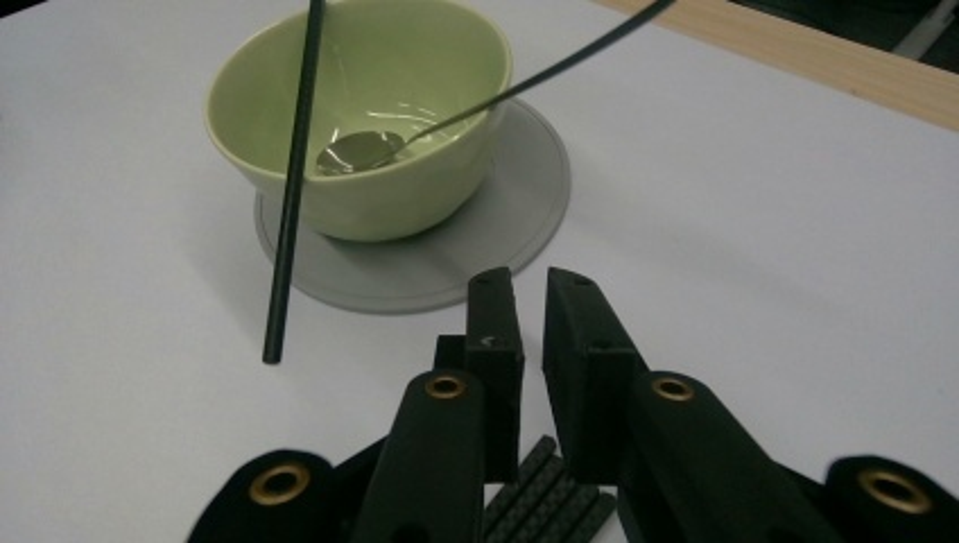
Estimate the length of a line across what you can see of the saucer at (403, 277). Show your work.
Real size ≈ 14.1 cm
Edge pixels: (321, 300), (566, 155)
Size in pixels = √((566 − 321)² + (300 − 155)²) = 285 px
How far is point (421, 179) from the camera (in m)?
0.174
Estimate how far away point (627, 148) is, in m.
0.261
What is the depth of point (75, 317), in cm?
22.1
